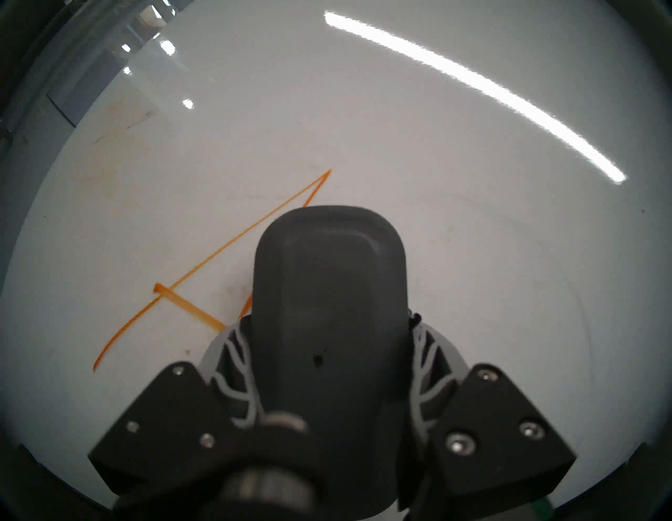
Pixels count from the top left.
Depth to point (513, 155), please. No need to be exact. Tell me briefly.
The camera's distance to point (513, 155) comes out to 12 cm.
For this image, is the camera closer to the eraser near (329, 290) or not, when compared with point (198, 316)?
yes
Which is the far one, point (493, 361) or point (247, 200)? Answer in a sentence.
As for point (493, 361) and point (247, 200), the farther away is point (247, 200).
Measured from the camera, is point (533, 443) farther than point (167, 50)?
no
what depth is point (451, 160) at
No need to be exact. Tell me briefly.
Along the camera's viewing axis, point (451, 160) is 12 cm out.
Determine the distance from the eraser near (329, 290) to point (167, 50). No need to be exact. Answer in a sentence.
The real-world distance between the eraser near (329, 290) and point (167, 50) is approximately 22 cm.
